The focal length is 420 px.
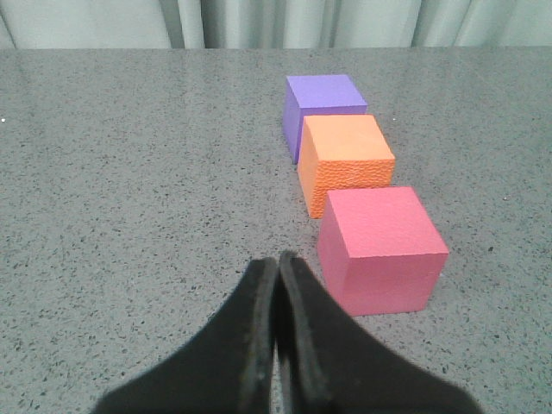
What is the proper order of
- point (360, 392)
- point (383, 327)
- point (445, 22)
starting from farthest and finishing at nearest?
point (445, 22) → point (383, 327) → point (360, 392)

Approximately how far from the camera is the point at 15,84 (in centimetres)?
48.6

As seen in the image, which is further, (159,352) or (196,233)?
(196,233)

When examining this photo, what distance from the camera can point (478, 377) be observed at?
0.816ft

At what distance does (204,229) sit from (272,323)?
0.237 m

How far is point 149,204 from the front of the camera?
1.132ft

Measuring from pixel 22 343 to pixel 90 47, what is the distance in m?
0.436

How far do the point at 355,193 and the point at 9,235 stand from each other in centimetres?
25.2

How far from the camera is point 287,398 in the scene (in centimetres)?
8.7

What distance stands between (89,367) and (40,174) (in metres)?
0.195

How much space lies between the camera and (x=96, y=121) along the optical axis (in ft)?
1.430

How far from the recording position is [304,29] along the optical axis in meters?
0.604

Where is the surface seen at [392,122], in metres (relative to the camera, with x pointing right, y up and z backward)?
(0.128, 0.073, -0.469)

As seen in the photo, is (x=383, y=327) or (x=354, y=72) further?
(x=354, y=72)

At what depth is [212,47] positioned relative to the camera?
631mm

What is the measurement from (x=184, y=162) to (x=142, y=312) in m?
0.159

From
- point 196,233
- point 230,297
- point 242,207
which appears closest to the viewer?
point 230,297

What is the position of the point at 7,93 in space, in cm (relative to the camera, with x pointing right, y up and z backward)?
(-29.6, 10.4, -46.9)

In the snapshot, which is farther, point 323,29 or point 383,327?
point 323,29

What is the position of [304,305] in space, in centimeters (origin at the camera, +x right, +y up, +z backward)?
(0.6, -2.4, -8.5)

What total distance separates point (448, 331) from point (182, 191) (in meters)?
0.227

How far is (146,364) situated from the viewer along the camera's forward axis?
0.799ft

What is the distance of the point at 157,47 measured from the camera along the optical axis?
58.3 cm
